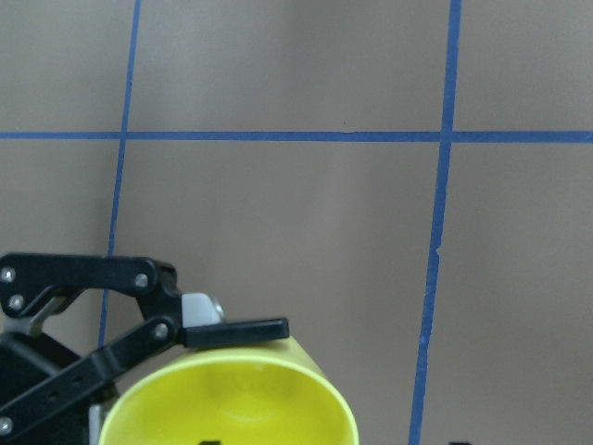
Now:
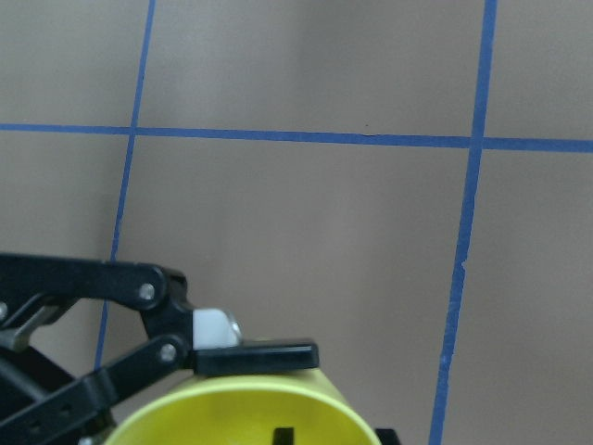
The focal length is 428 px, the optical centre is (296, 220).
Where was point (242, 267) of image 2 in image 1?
[233, 262]
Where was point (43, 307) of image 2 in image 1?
[53, 298]
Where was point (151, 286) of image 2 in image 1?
[145, 276]
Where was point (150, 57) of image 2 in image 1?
[137, 63]
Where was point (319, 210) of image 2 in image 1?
[303, 205]
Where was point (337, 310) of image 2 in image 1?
[323, 298]
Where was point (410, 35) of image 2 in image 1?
[382, 37]
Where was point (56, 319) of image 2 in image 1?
[64, 308]
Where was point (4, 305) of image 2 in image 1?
[20, 297]
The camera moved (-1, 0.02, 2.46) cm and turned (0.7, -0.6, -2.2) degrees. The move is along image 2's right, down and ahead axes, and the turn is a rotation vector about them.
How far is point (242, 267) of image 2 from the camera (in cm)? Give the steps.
In image 1: (233, 262)
Lens distortion: small
Without the rotation = (233, 262) rotated by (-0.7, 0.6, 2.2) degrees = (236, 265)
Shift in x = 236 - 242 = -6 px, too small to triangulate
Depth by eye ~ 45.0 cm
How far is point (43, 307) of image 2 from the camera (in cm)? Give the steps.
In image 1: (53, 298)
Lens distortion: small
Without the rotation = (53, 298) rotated by (-0.7, 0.6, 2.2) degrees = (55, 294)
Shift in y = 294 - 307 = -13 px
Pixels from centre = 294 - 220 = 74 px
Depth = (focal length * move down - pixels from centre * move ahead) / shift = (428 * 0.02 - 74 * 2.46) / (-13) = (8.56 - 182.04) / (-13) = -173.48 / (-13) = 13.3 cm
